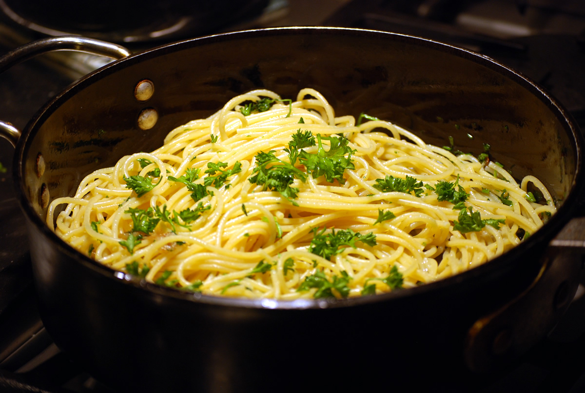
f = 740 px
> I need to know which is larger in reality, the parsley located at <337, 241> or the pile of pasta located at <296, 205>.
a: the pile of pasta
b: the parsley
a
